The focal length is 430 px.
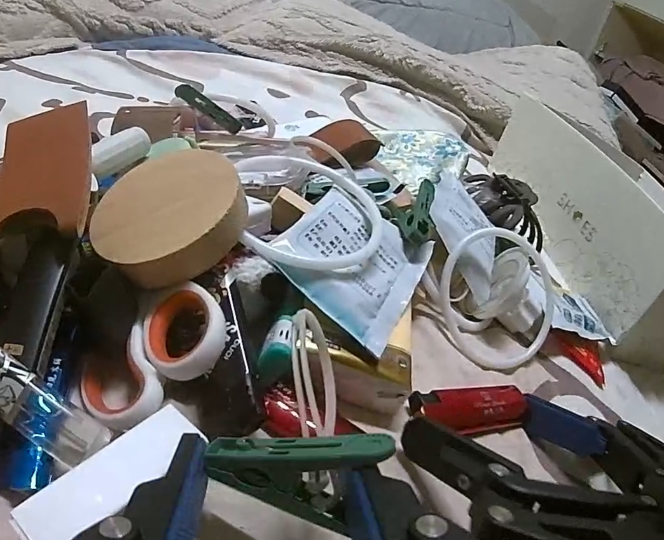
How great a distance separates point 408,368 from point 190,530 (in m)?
0.118

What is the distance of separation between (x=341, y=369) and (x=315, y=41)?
0.512m

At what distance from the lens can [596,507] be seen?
108mm

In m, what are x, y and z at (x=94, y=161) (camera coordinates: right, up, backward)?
(-0.115, 0.058, -0.188)

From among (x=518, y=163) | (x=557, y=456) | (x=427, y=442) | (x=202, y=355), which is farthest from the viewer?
(x=518, y=163)

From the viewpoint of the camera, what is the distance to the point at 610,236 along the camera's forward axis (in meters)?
0.312

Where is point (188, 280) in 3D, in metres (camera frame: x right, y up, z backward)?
(-0.054, -0.003, -0.158)

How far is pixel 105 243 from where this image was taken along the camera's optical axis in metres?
0.153

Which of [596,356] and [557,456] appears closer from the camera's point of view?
[557,456]

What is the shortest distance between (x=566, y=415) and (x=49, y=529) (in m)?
0.223

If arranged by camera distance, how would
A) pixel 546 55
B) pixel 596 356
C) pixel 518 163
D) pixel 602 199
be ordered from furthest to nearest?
pixel 546 55 → pixel 518 163 → pixel 602 199 → pixel 596 356

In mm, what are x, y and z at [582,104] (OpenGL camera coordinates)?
(438, 299, -618)

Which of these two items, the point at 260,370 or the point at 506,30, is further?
the point at 506,30

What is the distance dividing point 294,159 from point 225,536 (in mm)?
183

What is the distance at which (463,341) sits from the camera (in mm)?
232

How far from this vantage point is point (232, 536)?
117 millimetres

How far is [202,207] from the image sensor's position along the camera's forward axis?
157 mm

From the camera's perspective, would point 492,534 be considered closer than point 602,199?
Yes

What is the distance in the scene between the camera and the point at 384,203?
268 millimetres

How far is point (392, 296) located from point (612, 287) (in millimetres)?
227

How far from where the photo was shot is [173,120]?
24.5 cm

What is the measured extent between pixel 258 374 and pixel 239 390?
12 mm

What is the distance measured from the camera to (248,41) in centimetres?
52.5
